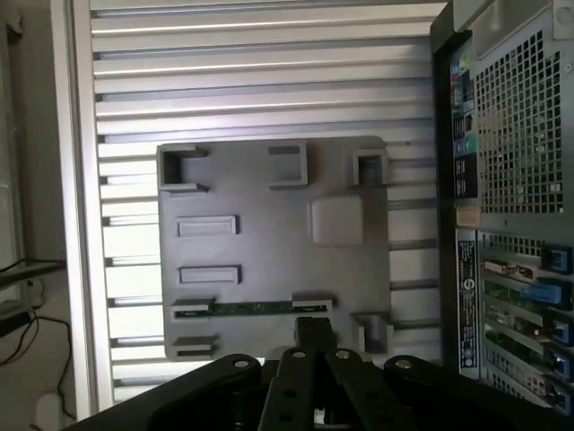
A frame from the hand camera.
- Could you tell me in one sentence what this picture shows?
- A robot's black gripper reaches over a grey plate with raised holders and a thin green circuit board, set on a ribbed metal surface beside a computer case.
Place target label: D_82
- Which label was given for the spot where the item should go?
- Label D_82
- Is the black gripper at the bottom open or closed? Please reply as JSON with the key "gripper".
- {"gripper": "closed"}
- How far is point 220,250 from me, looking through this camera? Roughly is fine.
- Roughly 334 millimetres from the viewpoint.
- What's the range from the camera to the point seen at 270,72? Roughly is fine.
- I'd say 341 millimetres.
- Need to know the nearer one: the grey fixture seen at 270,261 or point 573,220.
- Point 573,220 sits closer.
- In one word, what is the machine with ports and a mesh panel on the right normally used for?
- Computing
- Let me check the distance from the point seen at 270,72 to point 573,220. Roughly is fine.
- 270 millimetres or so.
